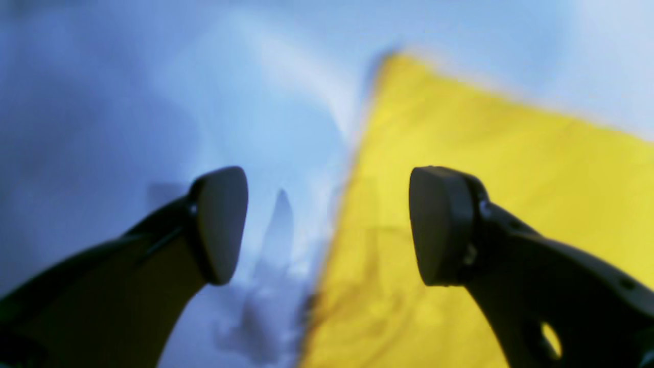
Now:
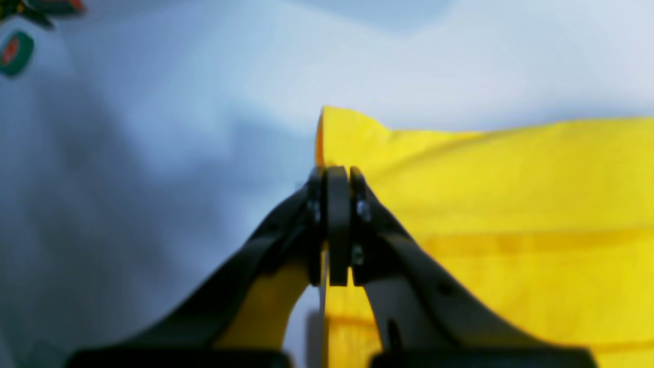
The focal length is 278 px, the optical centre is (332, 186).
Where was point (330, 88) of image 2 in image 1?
[324, 213]
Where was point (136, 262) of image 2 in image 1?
out of view
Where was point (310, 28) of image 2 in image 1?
[303, 110]
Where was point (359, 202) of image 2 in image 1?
on the gripper
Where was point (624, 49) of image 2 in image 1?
out of view
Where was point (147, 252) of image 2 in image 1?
out of view
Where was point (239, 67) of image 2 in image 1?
[192, 146]
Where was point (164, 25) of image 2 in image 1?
[72, 42]
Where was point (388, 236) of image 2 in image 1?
on the gripper
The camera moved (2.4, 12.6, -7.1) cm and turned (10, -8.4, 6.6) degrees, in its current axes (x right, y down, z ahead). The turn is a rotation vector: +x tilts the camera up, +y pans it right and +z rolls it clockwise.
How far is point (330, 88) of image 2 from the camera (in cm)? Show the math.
Same point in image 1: (324, 213)
Lens distortion: small
With the camera's turn undone = (324, 213) rotated by (-10, 8.4, -6.6) degrees = (372, 262)
Shift in y = 262 - 88 = 174 px
Pixels from centre = 262 - 186 = 76 px
Depth = (focal length * move down - pixels from centre * move ahead) / shift = (278 * 12.6 - 76 * (-7.1)) / 174 = (3502.8 - (-539.6)) / 174 = 4042.4 / 174 = 23.2 cm
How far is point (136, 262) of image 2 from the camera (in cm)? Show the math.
Same point in image 1: out of view, so can't triangulate
Depth by eye ~ 24.1 cm
